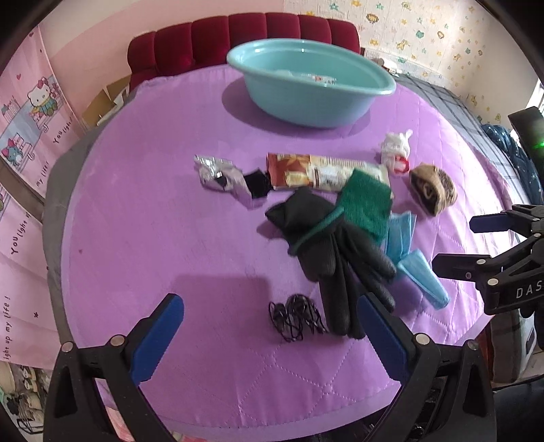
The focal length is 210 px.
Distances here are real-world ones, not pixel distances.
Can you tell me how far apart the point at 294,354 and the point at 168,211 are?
0.193 meters

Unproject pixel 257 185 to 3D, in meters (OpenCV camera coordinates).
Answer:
(-0.010, -0.047, 0.193)

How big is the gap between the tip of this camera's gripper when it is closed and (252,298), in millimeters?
56

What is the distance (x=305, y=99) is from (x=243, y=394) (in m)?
0.320

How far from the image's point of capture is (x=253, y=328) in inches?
6.66

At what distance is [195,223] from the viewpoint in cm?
20.8

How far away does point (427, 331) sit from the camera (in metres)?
0.162

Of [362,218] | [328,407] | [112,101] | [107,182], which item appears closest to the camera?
[328,407]

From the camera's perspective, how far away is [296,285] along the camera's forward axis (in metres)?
0.187

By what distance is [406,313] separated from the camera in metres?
0.173

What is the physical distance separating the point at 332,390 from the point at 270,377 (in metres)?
0.059

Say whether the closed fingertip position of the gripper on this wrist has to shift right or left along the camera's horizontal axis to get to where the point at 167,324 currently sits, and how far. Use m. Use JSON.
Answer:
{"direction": "left", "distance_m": 0.049}

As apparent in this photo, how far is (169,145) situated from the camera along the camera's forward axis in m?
0.256

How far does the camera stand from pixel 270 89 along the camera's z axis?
0.217m

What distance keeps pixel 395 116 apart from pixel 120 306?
0.537 m

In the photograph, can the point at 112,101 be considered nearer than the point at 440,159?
No

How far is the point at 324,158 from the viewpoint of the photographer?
0.785ft

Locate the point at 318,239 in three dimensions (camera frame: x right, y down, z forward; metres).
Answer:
(0.042, 0.004, 0.173)

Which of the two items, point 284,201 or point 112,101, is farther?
point 112,101

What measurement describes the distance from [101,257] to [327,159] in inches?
11.64

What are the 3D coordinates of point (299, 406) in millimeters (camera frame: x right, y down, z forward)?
(28, 152, 139)

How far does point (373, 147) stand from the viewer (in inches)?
10.67

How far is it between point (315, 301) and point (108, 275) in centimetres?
21.8

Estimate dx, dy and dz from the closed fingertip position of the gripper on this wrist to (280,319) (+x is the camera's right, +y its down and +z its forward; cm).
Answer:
(1.1, 3.6, 3.5)

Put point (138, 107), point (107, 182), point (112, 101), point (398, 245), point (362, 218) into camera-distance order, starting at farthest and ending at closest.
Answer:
point (112, 101) → point (138, 107) → point (107, 182) → point (362, 218) → point (398, 245)

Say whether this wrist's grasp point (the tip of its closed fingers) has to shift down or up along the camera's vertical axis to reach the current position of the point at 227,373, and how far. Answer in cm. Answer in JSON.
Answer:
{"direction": "down", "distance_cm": 8.5}

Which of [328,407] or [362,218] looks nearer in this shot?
[328,407]
